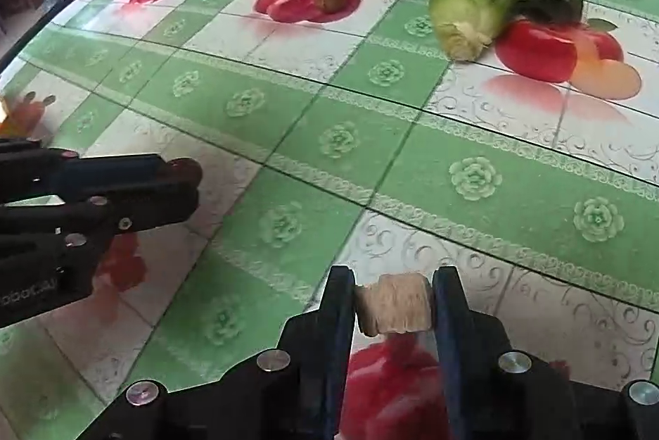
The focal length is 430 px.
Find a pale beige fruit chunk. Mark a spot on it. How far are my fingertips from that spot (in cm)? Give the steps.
Where the fingertips would meet: pixel (391, 286), depth ≈ 12.9 cm
Pale beige fruit chunk: pixel (394, 308), depth ≈ 10.8 cm
Forward = object depth − fingertip depth = 10.8 − 12.9 = -2.1 cm
Right of the fingertips ≈ 0.0 cm
Down from the fingertips ≈ 0.0 cm
Straight-line distance = √(forward² + right² + down²) = √((-2.1)² + 0.0² + 0.0²) = 2.1 cm
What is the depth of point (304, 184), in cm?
19.6
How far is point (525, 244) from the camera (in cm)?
16.6
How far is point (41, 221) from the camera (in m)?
0.100
